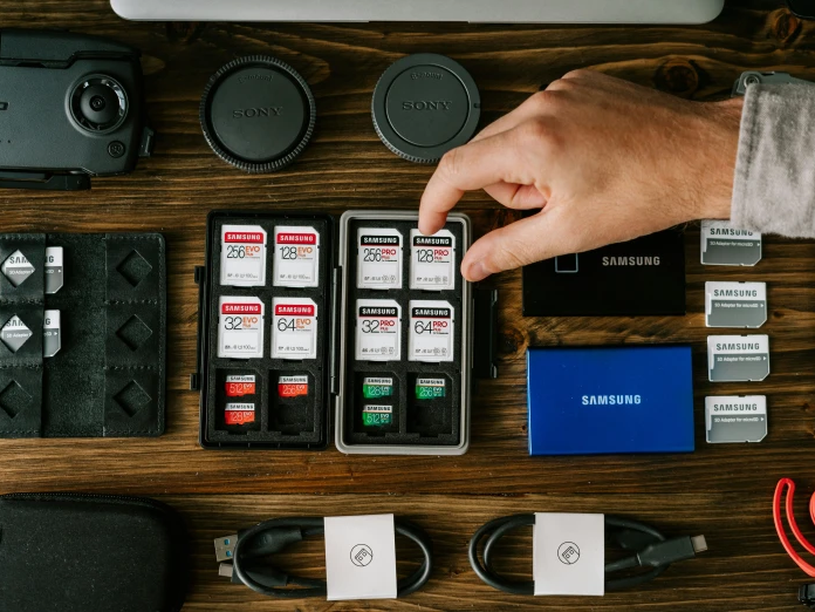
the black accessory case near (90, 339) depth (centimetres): 54
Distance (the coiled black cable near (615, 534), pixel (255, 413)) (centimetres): 20
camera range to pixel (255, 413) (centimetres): 54
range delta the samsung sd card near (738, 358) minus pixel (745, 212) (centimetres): 10
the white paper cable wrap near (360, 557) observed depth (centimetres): 54
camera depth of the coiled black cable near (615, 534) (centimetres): 54
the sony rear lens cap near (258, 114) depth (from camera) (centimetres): 53
